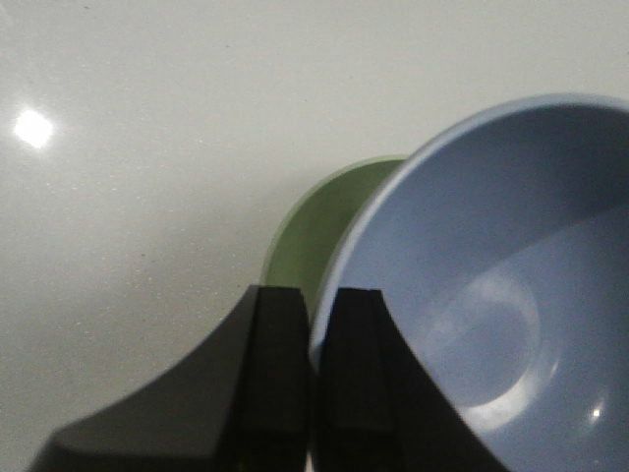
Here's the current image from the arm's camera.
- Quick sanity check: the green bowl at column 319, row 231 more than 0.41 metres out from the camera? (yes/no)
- no
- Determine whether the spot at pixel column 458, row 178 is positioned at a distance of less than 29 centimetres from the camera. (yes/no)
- yes
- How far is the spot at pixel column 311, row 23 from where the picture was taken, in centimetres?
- 29.2 centimetres
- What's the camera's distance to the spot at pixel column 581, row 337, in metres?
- 0.162 metres
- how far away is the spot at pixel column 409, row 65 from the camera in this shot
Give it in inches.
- 11.6 inches
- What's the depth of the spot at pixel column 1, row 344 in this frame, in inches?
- 9.4 inches
